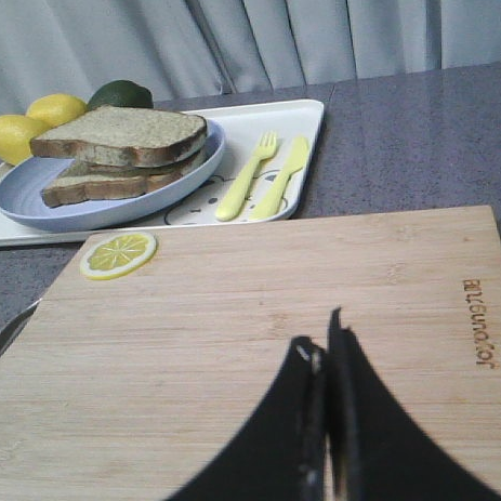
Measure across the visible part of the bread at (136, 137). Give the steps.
Actual size: about 15.0 cm
Endpoints: (45, 132), (205, 141)
Size in the image = sqrt((205 - 45)^2 + (141 - 132)^2) = 160 px
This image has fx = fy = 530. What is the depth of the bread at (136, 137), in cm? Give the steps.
Distance = focal length * actual size / size in the image = 530 * 15.0 / 160 = 49.7 cm
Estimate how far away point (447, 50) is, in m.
0.689
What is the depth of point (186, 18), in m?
0.685
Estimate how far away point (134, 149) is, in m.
0.480
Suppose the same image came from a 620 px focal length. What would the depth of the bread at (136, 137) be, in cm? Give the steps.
Distance = focal length * actual size / size in the image = 620 * 15.0 / 160 = 58.1 cm
